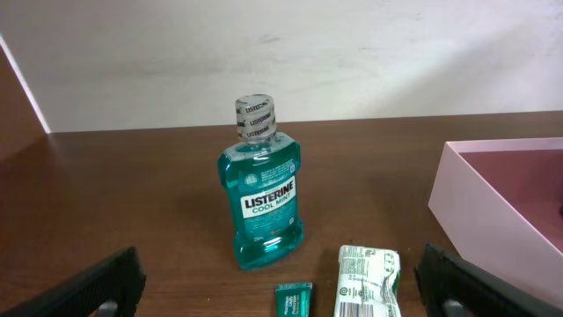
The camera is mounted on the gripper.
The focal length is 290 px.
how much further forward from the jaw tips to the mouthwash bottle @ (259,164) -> approximately 14.1 centimetres
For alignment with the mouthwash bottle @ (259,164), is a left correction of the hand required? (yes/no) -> yes
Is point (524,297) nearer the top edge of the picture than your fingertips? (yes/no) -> no
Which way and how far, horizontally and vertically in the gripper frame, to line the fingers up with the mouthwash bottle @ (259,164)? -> left 1.9 centimetres and down 3.6 centimetres
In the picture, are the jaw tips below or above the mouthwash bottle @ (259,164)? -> below
